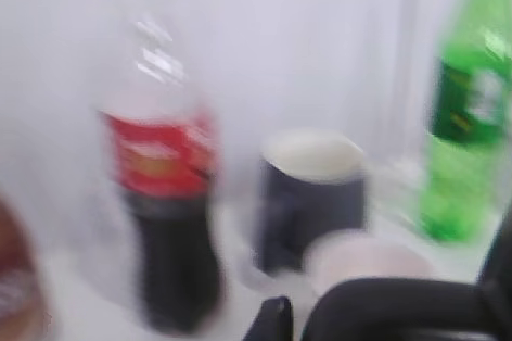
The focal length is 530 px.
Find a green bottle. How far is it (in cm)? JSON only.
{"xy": [481, 52], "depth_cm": 39.1}
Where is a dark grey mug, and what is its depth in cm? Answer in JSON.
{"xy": [314, 190], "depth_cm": 39.8}
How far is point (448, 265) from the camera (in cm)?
45.0
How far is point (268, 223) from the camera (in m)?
0.395
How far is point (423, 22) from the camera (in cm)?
53.7
